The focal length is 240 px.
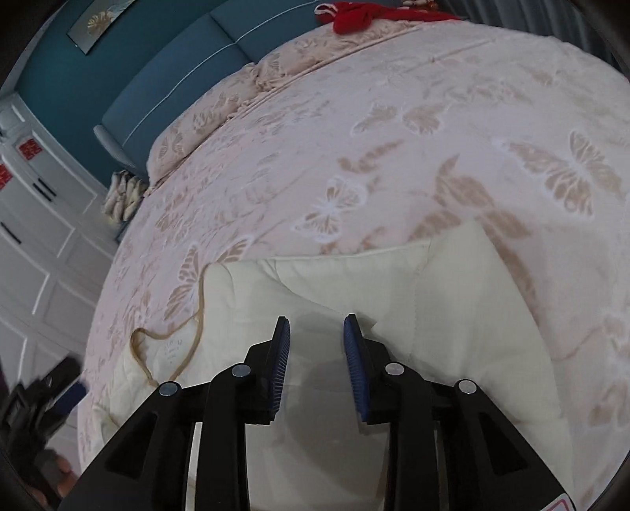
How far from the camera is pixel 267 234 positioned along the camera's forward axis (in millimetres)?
230

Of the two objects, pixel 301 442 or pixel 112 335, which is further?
pixel 112 335

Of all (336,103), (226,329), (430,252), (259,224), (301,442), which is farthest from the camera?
(336,103)

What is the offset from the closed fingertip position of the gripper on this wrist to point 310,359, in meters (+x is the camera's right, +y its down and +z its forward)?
(-0.005, 0.019, 0.005)

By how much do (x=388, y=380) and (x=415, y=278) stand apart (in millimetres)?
74

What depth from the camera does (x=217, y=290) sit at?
201 millimetres

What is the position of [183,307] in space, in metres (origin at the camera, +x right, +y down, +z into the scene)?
(-0.152, 0.050, 0.245)

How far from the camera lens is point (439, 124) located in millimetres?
194

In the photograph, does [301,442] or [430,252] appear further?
[430,252]

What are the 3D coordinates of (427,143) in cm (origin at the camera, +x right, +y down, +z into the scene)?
(10.2, -11.1, 18.8)

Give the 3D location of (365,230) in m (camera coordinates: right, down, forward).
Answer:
(0.035, -0.023, 0.171)

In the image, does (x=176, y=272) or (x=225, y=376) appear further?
(x=176, y=272)

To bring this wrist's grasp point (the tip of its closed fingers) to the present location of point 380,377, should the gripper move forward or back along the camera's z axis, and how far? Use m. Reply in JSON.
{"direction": "back", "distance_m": 0.055}

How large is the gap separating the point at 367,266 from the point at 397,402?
0.10 meters

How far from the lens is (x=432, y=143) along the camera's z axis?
0.607ft

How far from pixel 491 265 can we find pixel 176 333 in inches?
11.03

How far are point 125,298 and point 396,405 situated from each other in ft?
1.79

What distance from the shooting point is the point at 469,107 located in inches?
7.39

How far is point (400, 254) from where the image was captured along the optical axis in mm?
143

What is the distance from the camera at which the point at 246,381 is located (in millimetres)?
71

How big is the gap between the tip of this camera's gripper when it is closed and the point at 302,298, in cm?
3.5

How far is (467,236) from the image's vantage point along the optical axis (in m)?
0.12

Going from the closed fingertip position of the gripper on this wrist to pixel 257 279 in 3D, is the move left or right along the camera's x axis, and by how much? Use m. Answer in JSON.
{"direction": "left", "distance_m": 0.047}

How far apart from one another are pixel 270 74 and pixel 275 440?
1049mm

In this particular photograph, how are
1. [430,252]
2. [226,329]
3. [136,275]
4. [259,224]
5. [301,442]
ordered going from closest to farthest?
[301,442] → [430,252] → [226,329] → [259,224] → [136,275]

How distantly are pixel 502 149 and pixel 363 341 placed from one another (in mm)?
192

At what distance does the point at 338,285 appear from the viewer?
0.503 feet
